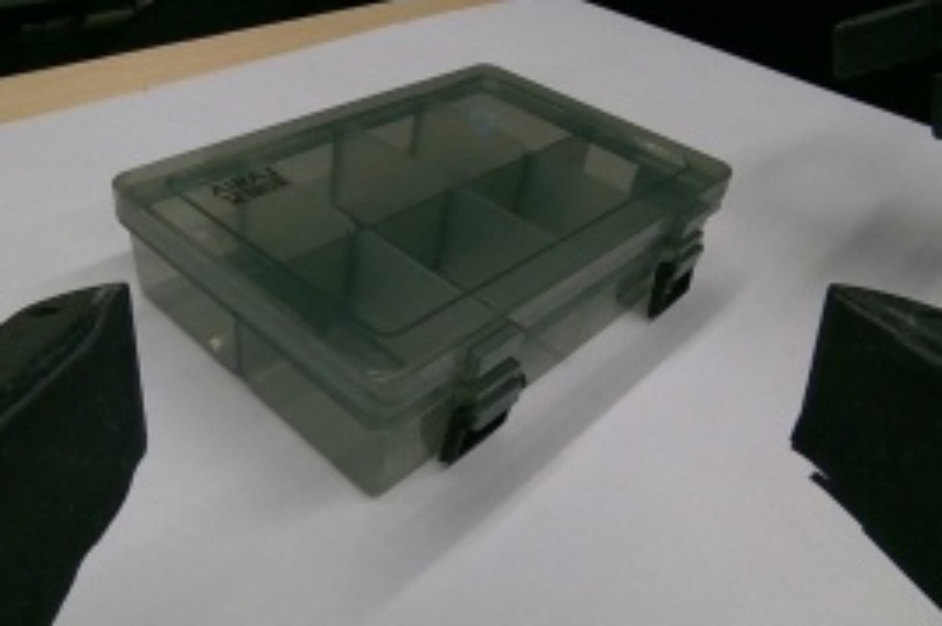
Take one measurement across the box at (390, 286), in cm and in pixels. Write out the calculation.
Real span ≈ 21.1 cm
Edge pixels: (206, 348), (731, 173)
Span in pixels = √((731 − 206)² + (348 − 173)²) = 553 px
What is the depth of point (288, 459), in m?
0.23
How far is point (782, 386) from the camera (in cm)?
28.2
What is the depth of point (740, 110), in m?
0.49
